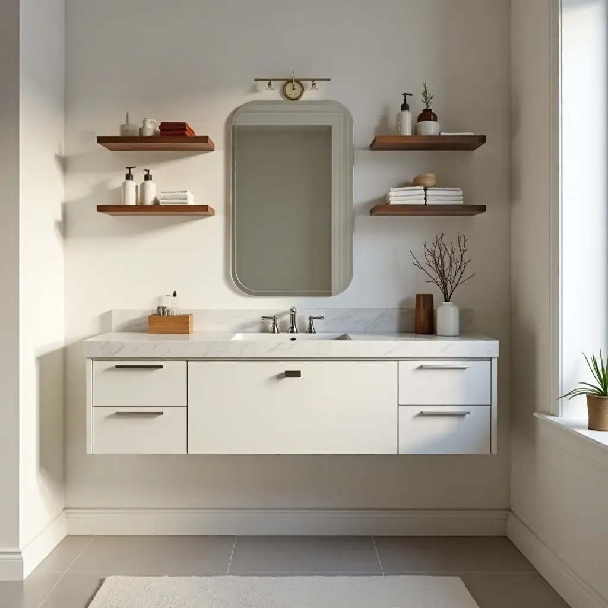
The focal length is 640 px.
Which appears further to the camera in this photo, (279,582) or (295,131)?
(295,131)

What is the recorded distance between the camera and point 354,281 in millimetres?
3156

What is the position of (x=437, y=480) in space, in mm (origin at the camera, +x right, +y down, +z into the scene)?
(660, 871, 3150)

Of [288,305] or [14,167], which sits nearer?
[14,167]

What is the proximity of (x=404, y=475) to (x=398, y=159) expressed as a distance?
1.56 metres

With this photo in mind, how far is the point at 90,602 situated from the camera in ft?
7.93

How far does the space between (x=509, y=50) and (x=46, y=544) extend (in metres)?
3.19

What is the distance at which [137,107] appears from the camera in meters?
3.14

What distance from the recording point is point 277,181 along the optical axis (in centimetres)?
314

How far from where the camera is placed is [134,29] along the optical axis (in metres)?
3.13

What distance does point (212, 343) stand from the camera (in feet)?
8.83

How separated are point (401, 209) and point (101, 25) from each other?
172 cm

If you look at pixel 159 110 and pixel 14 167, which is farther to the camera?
pixel 159 110

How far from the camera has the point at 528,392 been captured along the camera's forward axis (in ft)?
9.52

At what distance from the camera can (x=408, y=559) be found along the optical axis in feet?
9.29

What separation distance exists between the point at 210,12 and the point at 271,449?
2.11 m

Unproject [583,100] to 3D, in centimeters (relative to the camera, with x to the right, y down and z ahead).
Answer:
(111, -81, 254)

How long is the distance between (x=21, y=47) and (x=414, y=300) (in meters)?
2.07

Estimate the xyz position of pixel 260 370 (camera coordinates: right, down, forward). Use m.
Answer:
(-0.18, 0.28, 2.70)

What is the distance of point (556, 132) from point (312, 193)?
1.14 metres

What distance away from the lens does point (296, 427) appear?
2.70 meters
